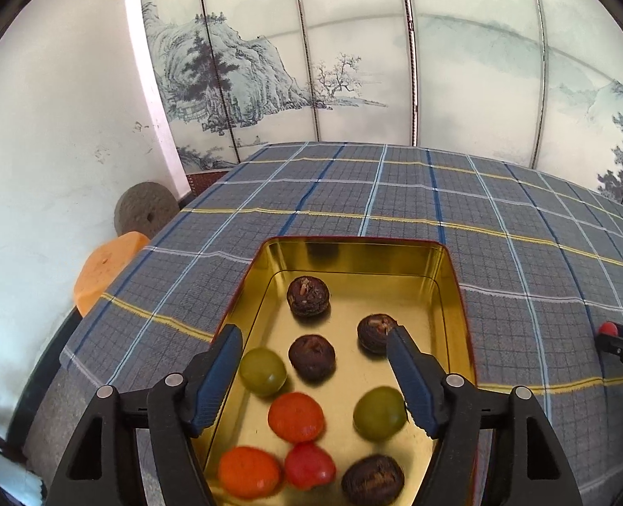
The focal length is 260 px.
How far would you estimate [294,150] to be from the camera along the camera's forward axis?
0.608m

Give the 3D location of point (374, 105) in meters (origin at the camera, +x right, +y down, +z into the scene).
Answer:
(0.240, -0.563, 0.843)

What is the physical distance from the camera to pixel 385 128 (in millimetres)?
876

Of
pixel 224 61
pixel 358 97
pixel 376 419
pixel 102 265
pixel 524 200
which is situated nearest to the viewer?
pixel 376 419

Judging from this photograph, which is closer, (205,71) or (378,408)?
(378,408)

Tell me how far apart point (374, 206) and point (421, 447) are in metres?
0.309

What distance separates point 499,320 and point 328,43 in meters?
1.085

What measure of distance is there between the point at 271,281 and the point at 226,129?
128.8 centimetres

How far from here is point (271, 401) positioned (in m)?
0.173

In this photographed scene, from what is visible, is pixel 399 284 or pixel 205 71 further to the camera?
pixel 205 71

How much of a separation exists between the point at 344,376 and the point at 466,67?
3.073 feet

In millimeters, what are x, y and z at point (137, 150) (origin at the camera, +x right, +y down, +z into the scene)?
(-1082, -648, 1238)

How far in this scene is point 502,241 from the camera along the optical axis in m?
0.272

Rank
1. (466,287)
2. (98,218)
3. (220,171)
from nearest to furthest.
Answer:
(466,287)
(98,218)
(220,171)

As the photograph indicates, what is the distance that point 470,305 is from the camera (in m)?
0.210

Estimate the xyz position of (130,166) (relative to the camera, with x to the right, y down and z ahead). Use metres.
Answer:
(-1.105, -0.537, 1.220)

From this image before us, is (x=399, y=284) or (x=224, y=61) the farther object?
(x=224, y=61)

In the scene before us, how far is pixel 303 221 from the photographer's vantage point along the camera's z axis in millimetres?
353

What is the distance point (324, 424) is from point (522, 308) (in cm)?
22.2

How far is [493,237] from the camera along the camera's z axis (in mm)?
280

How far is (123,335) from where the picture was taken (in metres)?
0.233

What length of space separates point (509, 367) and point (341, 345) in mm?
156

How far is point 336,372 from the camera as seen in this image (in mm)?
187
